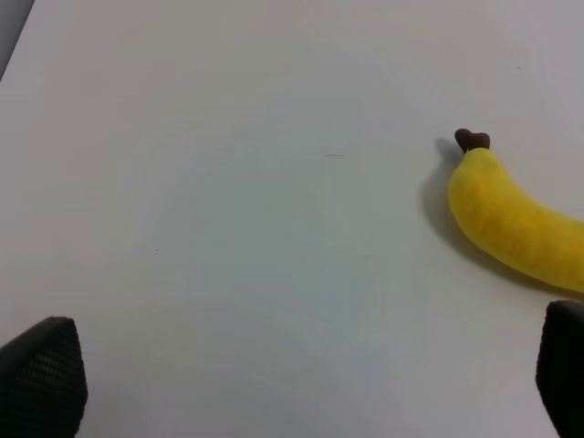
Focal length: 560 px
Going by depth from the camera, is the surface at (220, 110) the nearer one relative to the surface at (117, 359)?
no
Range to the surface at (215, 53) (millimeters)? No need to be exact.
516
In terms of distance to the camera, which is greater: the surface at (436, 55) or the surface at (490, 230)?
surface at (436, 55)
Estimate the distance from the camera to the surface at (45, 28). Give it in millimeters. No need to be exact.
529
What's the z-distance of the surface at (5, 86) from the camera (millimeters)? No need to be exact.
487
